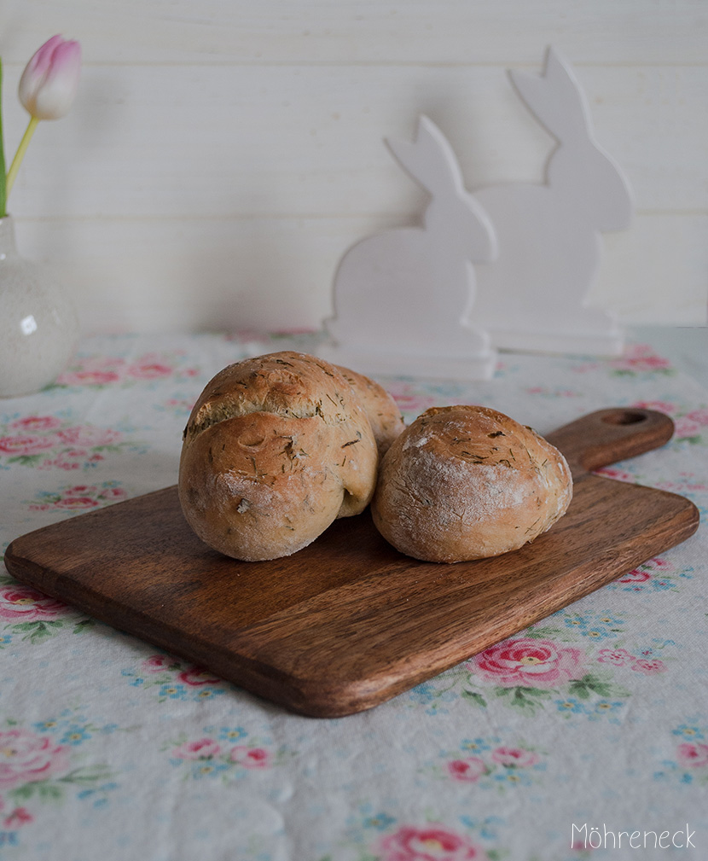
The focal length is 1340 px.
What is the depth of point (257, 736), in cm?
50.1
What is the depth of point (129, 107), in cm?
104.3
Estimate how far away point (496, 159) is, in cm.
106.4
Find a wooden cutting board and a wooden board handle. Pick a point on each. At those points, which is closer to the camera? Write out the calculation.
Wooden cutting board: pixel (351, 579), depth ≈ 57.5 cm
Wooden board handle: pixel (611, 437), depth ≈ 73.8 cm
Compare the depths: 57.5 < 73.8
Answer: wooden cutting board
